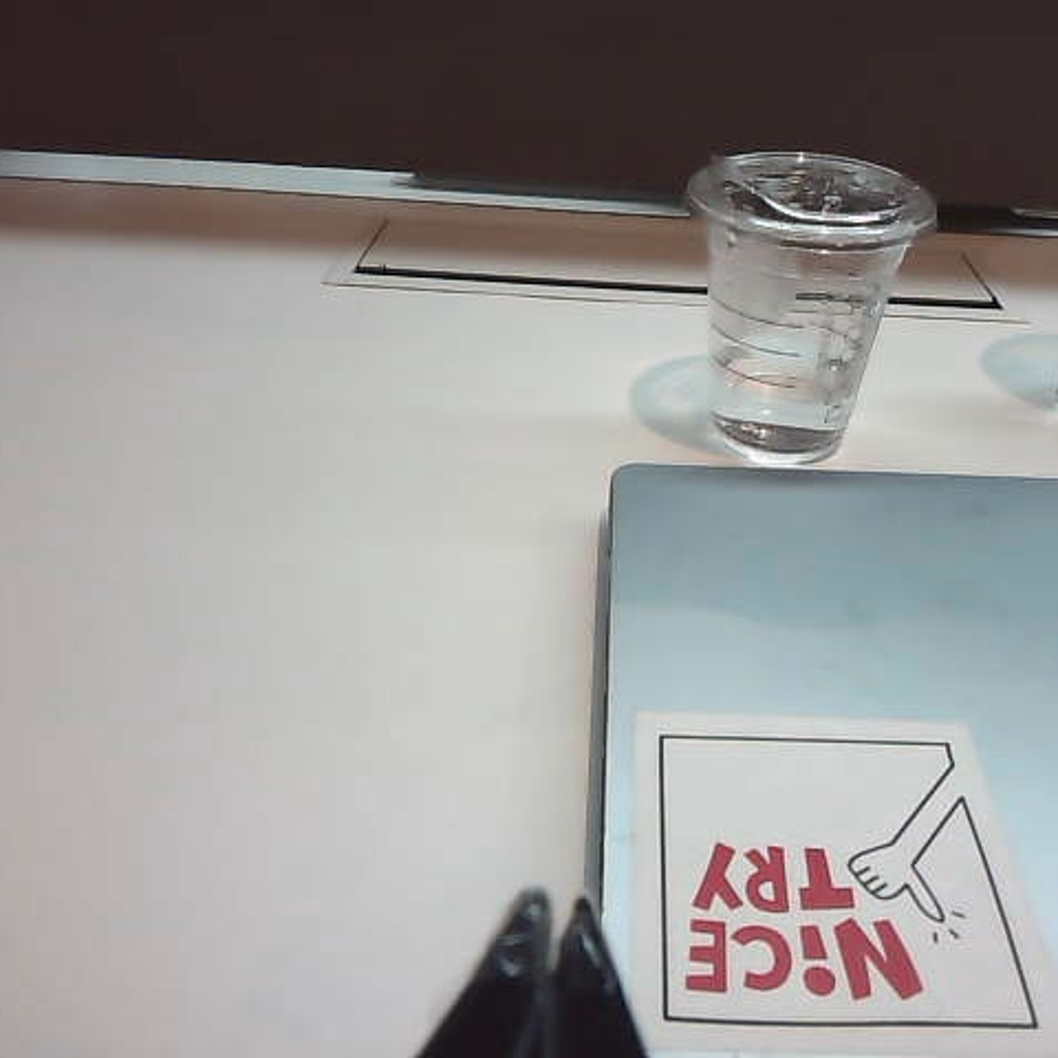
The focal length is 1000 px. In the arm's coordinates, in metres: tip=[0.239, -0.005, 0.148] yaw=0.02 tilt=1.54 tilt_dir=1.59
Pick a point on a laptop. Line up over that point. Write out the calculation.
Laptop: at (858, 598)
Where the gripper would land: below the picture
Gap right in the picture ~ 0.077 m
Gap up in the picture ~ 0.200 m
Picture right, in the arm's axes = (cos(yaw), sin(yaw)) = (cos(0.02), sin(0.02)) = (1.000, 0.020)
Picture up, in the arm's axes = (-sin(yaw), cos(yaw)) = (-0.020, 1.000)
Move = gap right * picture right + gap up * picture up = 0.077 * (1.000, 0.020) + 0.200 * (-0.020, 1.000) = (0.073, 0.202) m
Target = tip + move = (0.239, -0.005) + (0.073, 0.202) = (0.312, 0.197) m
Length of the move = sqrt(0.073**2 + 0.202**2) = 0.215 m
Lined up before the move (within 0.02 m)? 0.215 >= 0.02, so no
